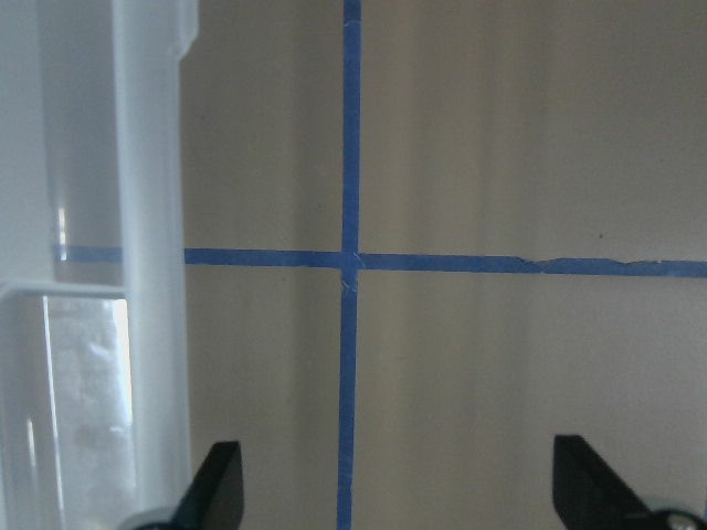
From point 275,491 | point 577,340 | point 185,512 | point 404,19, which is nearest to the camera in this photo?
point 185,512

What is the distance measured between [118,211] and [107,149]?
0.121 ft

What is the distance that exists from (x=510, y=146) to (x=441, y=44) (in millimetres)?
70

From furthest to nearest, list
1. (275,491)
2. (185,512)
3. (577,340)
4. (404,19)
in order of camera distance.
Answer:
1. (275,491)
2. (577,340)
3. (404,19)
4. (185,512)

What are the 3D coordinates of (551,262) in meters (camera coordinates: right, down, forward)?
(0.118, -0.002, 0.310)

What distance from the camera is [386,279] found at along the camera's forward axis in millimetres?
315

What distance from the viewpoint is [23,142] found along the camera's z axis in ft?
1.00

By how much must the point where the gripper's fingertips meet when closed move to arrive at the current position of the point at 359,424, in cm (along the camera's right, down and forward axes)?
(-0.9, 4.5, 17.0)

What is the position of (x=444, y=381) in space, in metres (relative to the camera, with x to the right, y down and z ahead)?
(0.056, 0.074, 0.324)

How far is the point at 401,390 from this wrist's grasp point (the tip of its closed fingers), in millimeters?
168

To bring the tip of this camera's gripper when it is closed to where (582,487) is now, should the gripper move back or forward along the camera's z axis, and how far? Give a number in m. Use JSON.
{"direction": "back", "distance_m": 0.035}

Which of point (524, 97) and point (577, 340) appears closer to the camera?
point (524, 97)

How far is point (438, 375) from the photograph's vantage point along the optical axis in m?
0.32

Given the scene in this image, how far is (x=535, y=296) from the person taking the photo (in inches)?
12.36

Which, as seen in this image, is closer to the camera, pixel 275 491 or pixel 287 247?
pixel 287 247

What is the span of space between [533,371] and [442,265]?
0.09 m

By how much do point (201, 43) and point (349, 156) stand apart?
106 millimetres

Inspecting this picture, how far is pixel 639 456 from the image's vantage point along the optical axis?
32.9cm

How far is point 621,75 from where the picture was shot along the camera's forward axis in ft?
0.96

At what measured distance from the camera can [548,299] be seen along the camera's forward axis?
314 millimetres

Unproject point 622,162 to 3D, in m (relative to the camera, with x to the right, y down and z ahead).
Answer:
(0.156, -0.060, 0.300)

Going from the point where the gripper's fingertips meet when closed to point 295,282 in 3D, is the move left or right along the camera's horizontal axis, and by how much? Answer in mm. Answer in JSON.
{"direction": "left", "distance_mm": 49}

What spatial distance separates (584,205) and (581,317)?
0.224 ft

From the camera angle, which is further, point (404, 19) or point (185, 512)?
point (404, 19)

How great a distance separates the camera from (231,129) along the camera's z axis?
0.30m

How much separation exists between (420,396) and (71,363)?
0.22 m

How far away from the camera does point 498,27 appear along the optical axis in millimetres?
290
